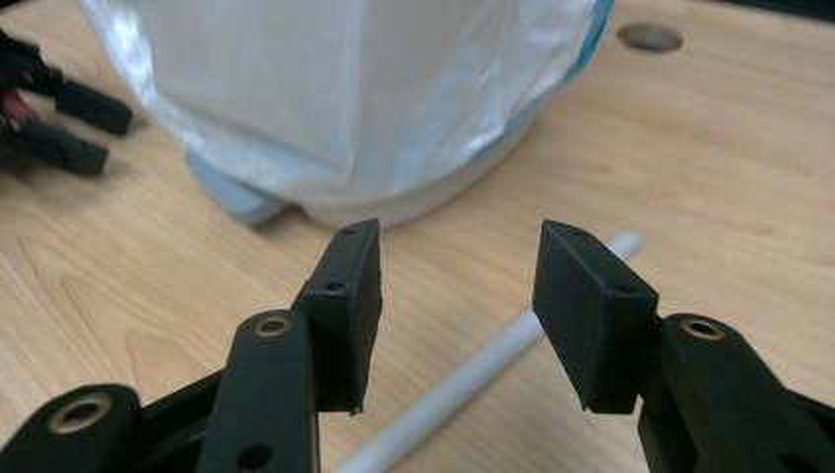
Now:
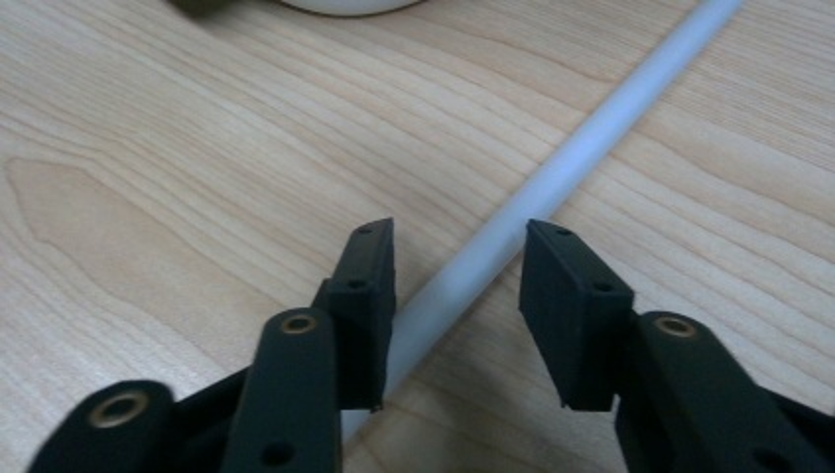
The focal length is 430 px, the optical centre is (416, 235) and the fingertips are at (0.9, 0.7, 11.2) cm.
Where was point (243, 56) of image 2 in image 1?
[286, 259]
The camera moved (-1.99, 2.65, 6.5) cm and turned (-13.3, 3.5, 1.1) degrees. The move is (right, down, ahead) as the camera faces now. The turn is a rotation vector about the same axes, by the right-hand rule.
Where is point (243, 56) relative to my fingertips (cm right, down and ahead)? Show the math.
In image 1: (286, 259)
Lens distortion: small
Corrected for the turn = (286, 259) rotated by (13.3, -3.5, -1.1) degrees = (254, 161)
Shift in y = 161 - 56 = 105 px
Pixels from centre = 161 - 235 = -74 px
Depth = (focal length · move down - pixels from centre · move ahead) / shift = (430 · 2.65 - (-74) · 6.5) / 105 = (1139.5 - (-481)) / 105 = 1620.5 / 105 = 15.4 cm
Right of the camera = (x - centre x) · depth / focal length = (243 - 416) · 15.4 / 430 = -6.2 cm
Down from the camera = (y - centre y) · depth / focal length = (56 - 235) · 15.4 / 430 = -6.4 cm
From the fingertips = (right, down, depth) - fingertips = (-6.2, -6.4, 15.4) - (0.9, 0.7, 11.2) = (-7.1, -7.1, 4.2) cm
Is that point where the fingertips would close? no
